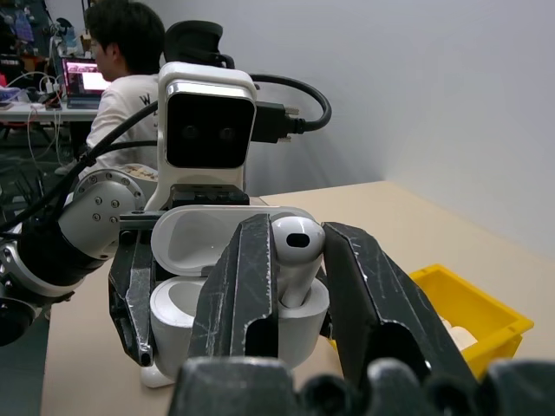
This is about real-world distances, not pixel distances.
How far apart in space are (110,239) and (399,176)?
756mm

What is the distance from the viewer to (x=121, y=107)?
911 mm

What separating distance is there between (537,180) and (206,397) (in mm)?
714

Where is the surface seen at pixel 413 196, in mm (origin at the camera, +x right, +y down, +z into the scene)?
(331, -27, 806)

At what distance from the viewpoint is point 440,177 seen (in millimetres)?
752

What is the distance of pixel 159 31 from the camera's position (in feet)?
3.20

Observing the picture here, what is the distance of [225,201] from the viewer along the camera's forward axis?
160mm

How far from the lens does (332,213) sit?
2.234ft

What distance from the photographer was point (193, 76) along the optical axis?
0.483ft

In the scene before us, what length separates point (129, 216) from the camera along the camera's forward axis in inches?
5.73

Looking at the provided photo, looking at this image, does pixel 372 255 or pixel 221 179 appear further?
pixel 221 179

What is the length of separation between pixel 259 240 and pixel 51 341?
0.37 metres

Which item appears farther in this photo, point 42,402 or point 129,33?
point 129,33

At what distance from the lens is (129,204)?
22.7 centimetres

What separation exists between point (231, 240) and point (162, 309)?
1.49 inches

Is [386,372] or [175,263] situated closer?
[386,372]

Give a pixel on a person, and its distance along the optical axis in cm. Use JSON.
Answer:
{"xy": [131, 82], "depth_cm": 94.0}

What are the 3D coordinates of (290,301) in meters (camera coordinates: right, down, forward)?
(0.005, 0.029, 0.108)

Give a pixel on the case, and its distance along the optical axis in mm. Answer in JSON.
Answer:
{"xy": [177, 311], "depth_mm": 101}
